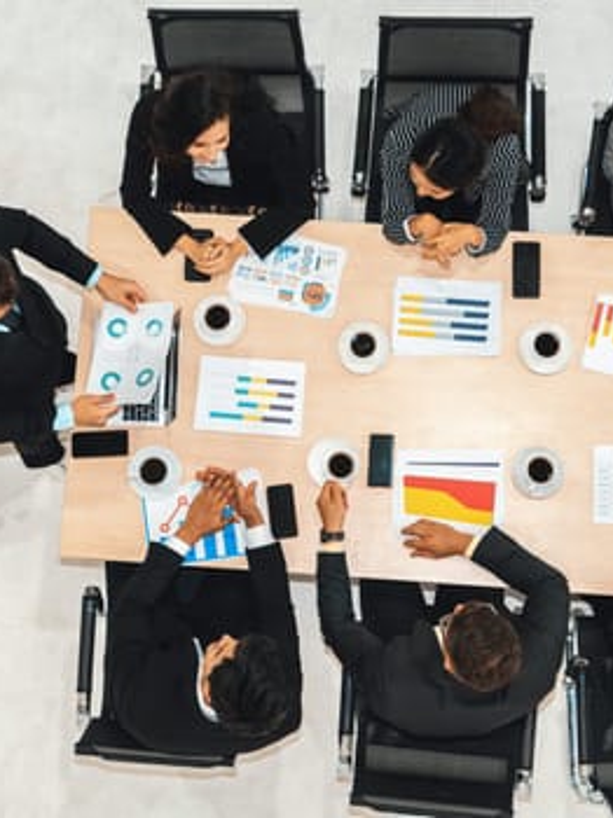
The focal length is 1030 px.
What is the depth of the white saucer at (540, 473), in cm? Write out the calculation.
Edges: (511, 474), (563, 474)
Physical size across the line of sight ≈ 13.8 cm
Apparent size = 563 - 511 = 52 px
Distance = focal length * physical size / apparent size = 1030 * 13.8 / 52 = 273.3 cm
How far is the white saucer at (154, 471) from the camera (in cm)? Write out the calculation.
Edges: (127, 472), (181, 473)
Physical size across the line of sight ≈ 14.3 cm
Apparent size = sqrt((181 - 127)^2 + (473 - 472)^2) = 54 px
Distance = focal length * physical size / apparent size = 1030 * 14.3 / 54 = 272.8 cm
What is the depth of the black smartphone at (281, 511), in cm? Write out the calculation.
Edges: (279, 484), (285, 539)
Physical size across the line of sight ≈ 14.7 cm
Apparent size = sqrt((285 - 279)^2 + (539 - 484)^2) = 55 px
Distance = focal length * physical size / apparent size = 1030 * 14.7 / 55 = 275.3 cm
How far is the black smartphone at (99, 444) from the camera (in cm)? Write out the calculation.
Edges: (70, 445), (128, 443)
Physical size across the line of sight ≈ 15.6 cm
Apparent size = sqrt((128 - 70)^2 + (445 - 443)^2) = 58 px
Distance = focal length * physical size / apparent size = 1030 * 15.6 / 58 = 277.0 cm
